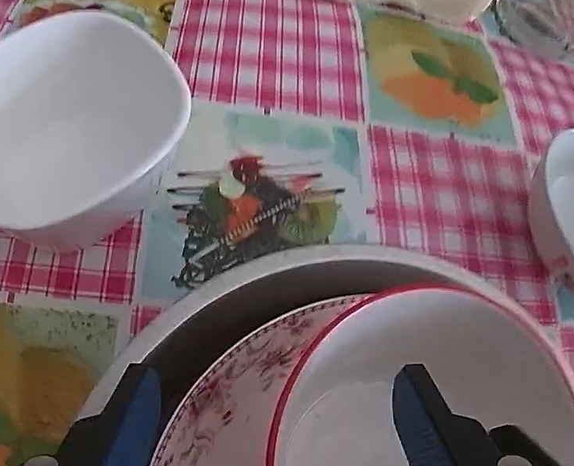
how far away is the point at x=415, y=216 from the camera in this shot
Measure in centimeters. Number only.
26.7
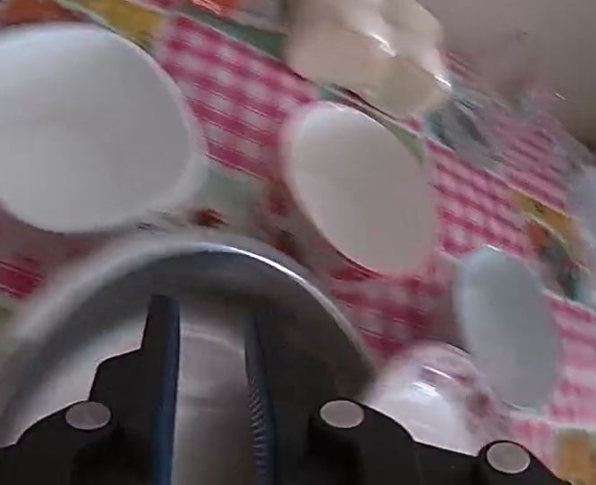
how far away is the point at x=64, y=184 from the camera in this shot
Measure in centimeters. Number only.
26.4
